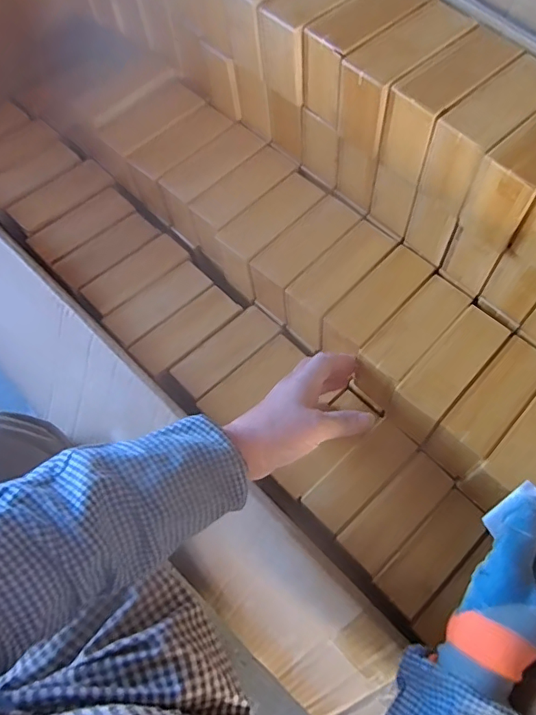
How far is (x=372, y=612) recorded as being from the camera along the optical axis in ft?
1.383

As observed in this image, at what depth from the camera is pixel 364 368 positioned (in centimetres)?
49.1

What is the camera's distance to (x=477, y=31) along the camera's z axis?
0.435 meters

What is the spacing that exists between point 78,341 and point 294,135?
0.324 metres

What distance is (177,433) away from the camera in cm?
38.2

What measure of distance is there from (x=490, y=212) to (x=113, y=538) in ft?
1.223

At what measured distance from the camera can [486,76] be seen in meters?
0.410

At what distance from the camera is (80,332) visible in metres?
0.564

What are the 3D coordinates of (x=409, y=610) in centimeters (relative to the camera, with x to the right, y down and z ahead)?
(13.0, 23.1, 43.5)

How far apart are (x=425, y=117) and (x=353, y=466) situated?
324 millimetres

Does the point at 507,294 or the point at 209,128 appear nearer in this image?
the point at 507,294

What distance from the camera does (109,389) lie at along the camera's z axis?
56.0 cm

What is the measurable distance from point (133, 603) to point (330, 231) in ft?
1.389

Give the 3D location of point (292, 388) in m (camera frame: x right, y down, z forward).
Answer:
(0.023, 0.027, 0.424)

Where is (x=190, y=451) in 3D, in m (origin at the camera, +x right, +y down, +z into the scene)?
(-0.053, 0.068, 0.364)

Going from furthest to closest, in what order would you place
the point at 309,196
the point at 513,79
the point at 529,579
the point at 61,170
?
the point at 61,170 → the point at 309,196 → the point at 513,79 → the point at 529,579

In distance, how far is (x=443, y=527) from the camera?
466 mm

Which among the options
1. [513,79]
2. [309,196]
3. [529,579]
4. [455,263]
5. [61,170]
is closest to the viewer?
[529,579]

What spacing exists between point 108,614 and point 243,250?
1.253ft

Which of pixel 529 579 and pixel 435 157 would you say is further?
pixel 435 157

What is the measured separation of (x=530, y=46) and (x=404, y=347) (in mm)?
289

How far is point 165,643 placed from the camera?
474mm
